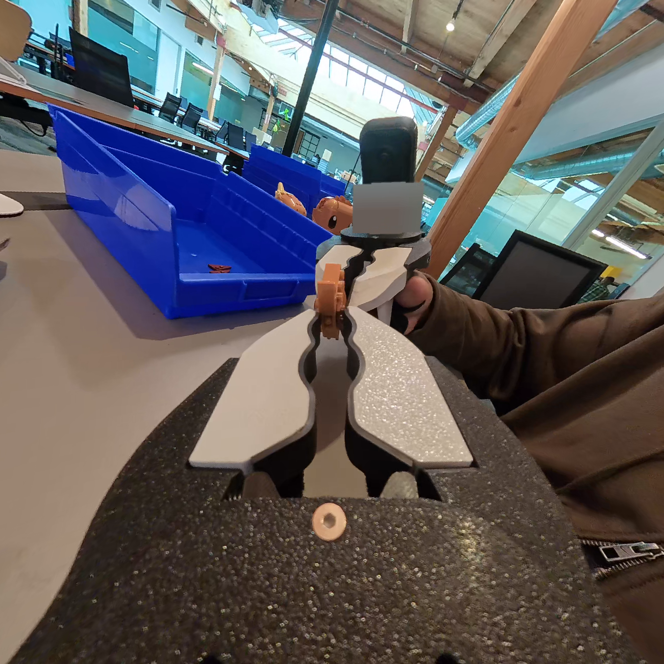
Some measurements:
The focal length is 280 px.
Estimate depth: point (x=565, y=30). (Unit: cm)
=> 123.4 centimeters.
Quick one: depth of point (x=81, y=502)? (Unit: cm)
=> 12.7 centimeters.
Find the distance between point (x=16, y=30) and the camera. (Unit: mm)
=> 1213 millimeters.
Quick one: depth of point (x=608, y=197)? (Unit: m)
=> 2.328 meters.
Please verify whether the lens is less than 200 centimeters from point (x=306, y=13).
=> Nope.
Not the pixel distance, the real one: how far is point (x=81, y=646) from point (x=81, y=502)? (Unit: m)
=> 0.125 meters.
